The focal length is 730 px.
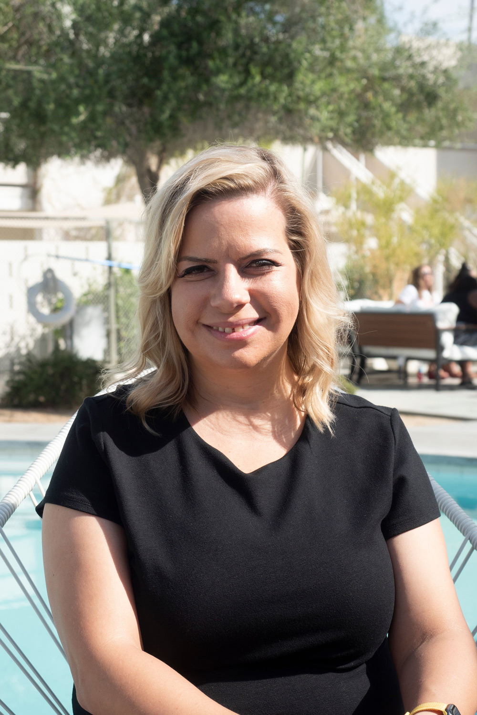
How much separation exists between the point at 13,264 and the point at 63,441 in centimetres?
753

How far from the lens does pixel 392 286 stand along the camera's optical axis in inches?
505

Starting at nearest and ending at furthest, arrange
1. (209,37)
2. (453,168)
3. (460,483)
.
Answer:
(460,483) → (209,37) → (453,168)

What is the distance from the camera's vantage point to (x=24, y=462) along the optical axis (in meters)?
5.29

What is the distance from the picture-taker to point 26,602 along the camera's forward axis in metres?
3.65

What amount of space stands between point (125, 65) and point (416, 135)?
160 inches

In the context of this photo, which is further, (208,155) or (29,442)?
(29,442)

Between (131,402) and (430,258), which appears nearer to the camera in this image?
(131,402)

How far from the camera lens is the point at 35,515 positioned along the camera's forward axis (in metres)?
4.57

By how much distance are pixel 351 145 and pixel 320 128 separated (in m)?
1.24

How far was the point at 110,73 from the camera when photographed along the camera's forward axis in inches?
278

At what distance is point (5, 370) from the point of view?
841 centimetres

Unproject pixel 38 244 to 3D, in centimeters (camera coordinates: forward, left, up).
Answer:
(930, 255, 144)

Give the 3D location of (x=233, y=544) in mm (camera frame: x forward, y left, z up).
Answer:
(1309, 10, -335)

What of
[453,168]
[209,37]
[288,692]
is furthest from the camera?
[453,168]

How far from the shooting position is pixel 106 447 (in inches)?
53.6

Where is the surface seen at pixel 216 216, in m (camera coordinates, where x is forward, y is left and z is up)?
(1.44, 0.04, 0.28)

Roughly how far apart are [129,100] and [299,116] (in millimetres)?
1818

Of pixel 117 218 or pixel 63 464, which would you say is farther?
pixel 117 218

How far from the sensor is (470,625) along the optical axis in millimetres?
3512

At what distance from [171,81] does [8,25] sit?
190cm

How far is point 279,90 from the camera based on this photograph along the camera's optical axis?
7.16 metres

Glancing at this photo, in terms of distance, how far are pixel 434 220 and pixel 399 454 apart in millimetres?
13332
